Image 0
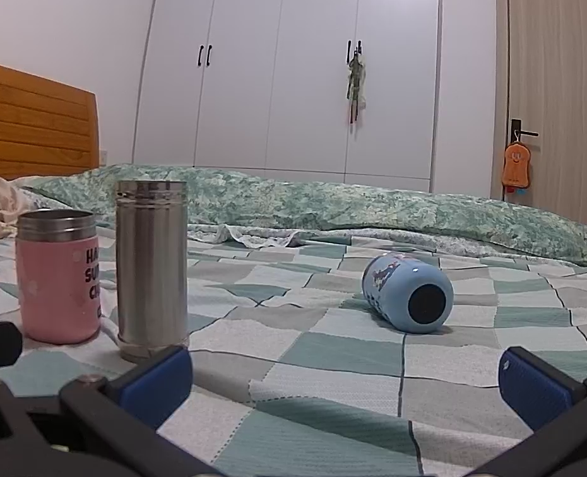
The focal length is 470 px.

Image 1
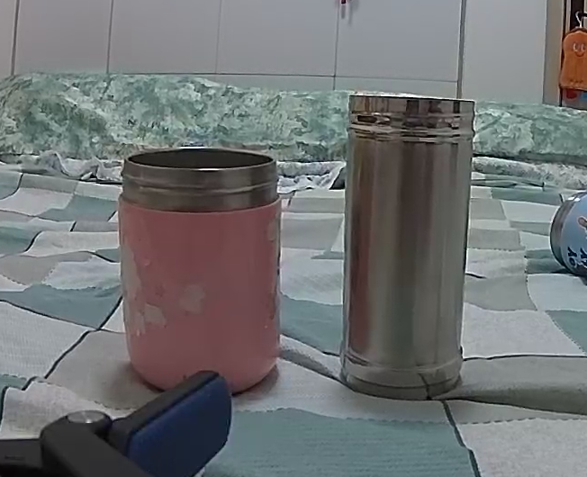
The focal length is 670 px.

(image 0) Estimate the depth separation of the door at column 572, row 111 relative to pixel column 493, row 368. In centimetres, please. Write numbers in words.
one hundred sixty-four centimetres
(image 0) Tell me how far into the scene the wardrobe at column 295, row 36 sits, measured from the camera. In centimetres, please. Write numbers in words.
two hundred thirty-seven centimetres
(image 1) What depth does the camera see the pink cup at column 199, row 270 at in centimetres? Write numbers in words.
thirty centimetres
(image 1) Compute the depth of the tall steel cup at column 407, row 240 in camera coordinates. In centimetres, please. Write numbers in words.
thirty-one centimetres
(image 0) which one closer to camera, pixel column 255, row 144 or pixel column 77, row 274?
pixel column 77, row 274
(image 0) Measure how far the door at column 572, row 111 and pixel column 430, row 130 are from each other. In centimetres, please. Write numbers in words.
seventy-six centimetres
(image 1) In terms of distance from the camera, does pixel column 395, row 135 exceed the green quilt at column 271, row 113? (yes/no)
no
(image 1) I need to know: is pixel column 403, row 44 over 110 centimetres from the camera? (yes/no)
yes
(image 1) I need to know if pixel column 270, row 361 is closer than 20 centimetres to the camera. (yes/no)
no
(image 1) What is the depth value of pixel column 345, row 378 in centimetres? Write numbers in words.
thirty-four centimetres
